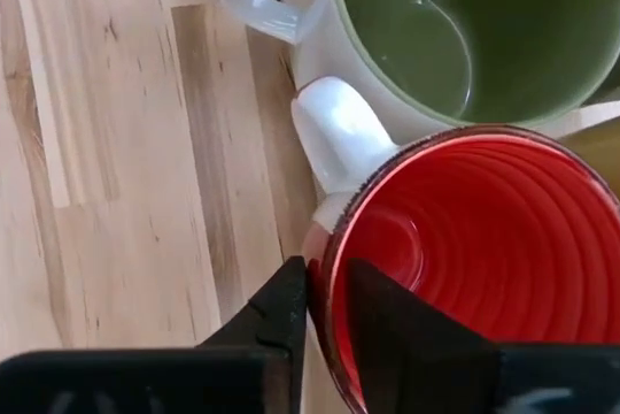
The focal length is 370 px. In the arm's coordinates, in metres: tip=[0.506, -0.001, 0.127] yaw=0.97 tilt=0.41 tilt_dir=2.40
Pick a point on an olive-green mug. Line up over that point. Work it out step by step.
Olive-green mug: pixel (481, 52)
Where the gripper would land: (328, 272)
Error right in the image ≈ 0.084 m
Error up in the image ≈ 0.099 m
Image right, in the arm's axes = (cos(yaw), sin(yaw)) = (cos(0.97), sin(0.97)) = (0.565, 0.825)
Image up, in the arm's axes = (-sin(yaw), cos(yaw)) = (-0.825, 0.565)
Move = error right * image right + error up * image up = 0.084 * (0.565, 0.825) + 0.099 * (-0.825, 0.565) = (-0.034, 0.125) m
Target = tip + move = (0.506, -0.001) + (-0.034, 0.125) = (0.472, 0.124) m
Length of the move = sqrt((-0.034)^2 + 0.125^2) = 0.130 m
Lined up to begin with (within 0.02 m)? 0.130 >= 0.02, so no
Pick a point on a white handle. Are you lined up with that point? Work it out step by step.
White handle: pixel (338, 132)
Where the gripper would land: (328, 272)
Error right in the image ≈ 0.002 m
Error up in the image ≈ 0.040 m
Image right, in the arm's axes = (cos(yaw), sin(yaw)) = (cos(0.97), sin(0.97)) = (0.565, 0.825)
Image up, in the arm's axes = (-sin(yaw), cos(yaw)) = (-0.825, 0.565)
Move = error right * image right + error up * image up = 0.002 * (0.565, 0.825) + 0.040 * (-0.825, 0.565) = (-0.032, 0.024) m
Target = tip + move = (0.506, -0.001) + (-0.032, 0.024) = (0.474, 0.023) m
Length of the move = sqrt((-0.032)^2 + 0.024^2) = 0.040 m
Lined up (within 0.02 m)? 0.040 >= 0.02, so no
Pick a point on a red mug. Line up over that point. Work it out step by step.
Red mug: pixel (493, 253)
Where the gripper would land: (328, 272)
Error right in the image ≈ 0.060 m
Error up in the image ≈ 0.004 m
Image right, in the arm's axes = (cos(yaw), sin(yaw)) = (cos(0.97), sin(0.97)) = (0.565, 0.825)
Image up, in the arm's axes = (-sin(yaw), cos(yaw)) = (-0.825, 0.565)
Move = error right * image right + error up * image up = 0.060 * (0.565, 0.825) + 0.004 * (-0.825, 0.565) = (0.031, 0.052) m
Target = tip + move = (0.506, -0.001) + (0.031, 0.052) = (0.537, 0.051) m
Length of the move = sqrt(0.031^2 + 0.052^2) = 0.061 m
Lined up to begin with (within 0.02 m)? 0.061 >= 0.02, so no
